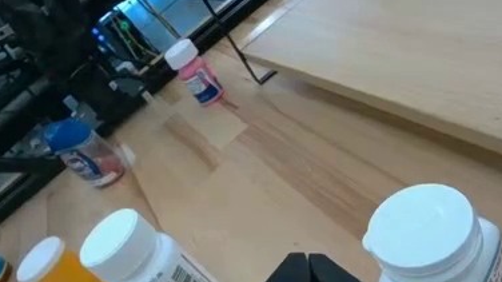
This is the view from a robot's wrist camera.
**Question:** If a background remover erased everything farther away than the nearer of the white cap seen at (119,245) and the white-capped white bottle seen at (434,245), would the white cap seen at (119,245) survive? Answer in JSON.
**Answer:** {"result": "no"}

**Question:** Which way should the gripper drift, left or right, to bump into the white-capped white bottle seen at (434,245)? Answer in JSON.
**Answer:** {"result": "right"}

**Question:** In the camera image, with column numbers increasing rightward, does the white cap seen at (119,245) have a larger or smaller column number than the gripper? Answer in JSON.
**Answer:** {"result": "smaller"}

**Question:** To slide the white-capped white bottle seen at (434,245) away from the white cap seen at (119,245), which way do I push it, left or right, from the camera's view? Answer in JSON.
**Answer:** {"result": "right"}

